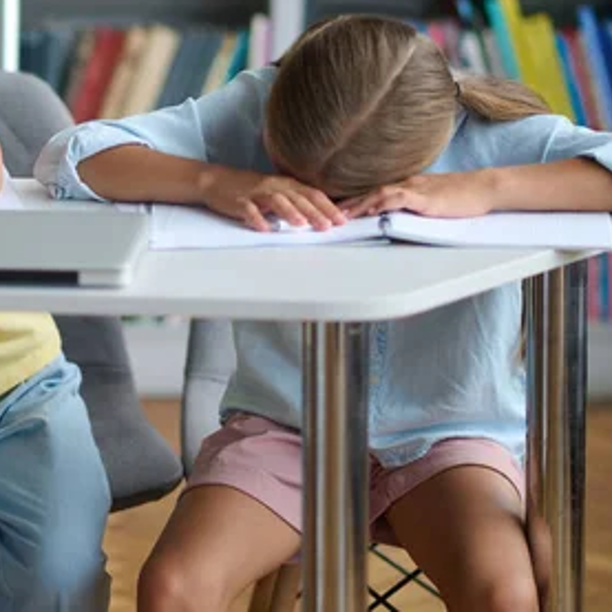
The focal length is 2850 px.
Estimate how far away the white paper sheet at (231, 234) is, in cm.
293.7
